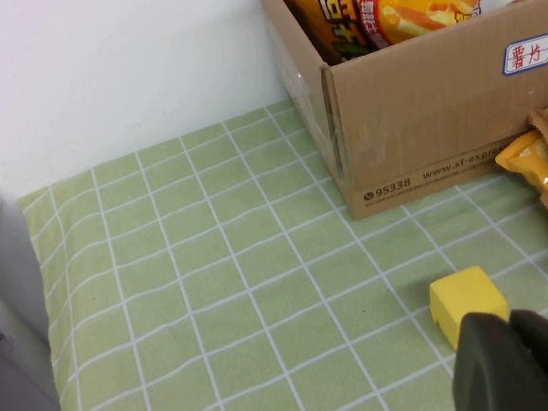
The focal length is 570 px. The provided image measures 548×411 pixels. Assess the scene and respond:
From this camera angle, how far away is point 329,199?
52.9 centimetres

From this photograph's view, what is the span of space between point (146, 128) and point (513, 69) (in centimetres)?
39.2

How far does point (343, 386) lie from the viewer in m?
0.393

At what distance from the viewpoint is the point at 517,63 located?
0.420 meters

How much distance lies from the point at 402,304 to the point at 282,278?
0.330 feet

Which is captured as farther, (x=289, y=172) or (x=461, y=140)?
(x=289, y=172)

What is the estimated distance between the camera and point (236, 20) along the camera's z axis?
23.68 inches

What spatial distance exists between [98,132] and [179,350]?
299 mm

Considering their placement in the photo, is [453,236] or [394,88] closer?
[394,88]

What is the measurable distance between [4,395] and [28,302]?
13.6cm

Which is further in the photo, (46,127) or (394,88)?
(46,127)

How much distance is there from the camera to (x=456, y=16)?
0.427 m

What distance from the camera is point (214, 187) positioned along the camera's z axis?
0.576 metres

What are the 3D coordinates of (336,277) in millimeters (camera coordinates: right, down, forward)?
(51, 58, 462)

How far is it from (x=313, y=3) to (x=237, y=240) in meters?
0.214

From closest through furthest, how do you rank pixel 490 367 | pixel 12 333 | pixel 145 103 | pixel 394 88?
pixel 490 367
pixel 394 88
pixel 145 103
pixel 12 333

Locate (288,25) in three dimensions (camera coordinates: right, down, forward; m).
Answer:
(0.012, -0.144, 0.460)

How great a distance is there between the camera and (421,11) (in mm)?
435

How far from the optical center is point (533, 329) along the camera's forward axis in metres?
0.101

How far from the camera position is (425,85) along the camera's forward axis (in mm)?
411

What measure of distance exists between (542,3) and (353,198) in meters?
0.196

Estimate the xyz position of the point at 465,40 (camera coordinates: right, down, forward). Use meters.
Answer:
(0.131, -0.114, 0.395)

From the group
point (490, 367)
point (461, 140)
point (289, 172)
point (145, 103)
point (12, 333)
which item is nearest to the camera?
point (490, 367)
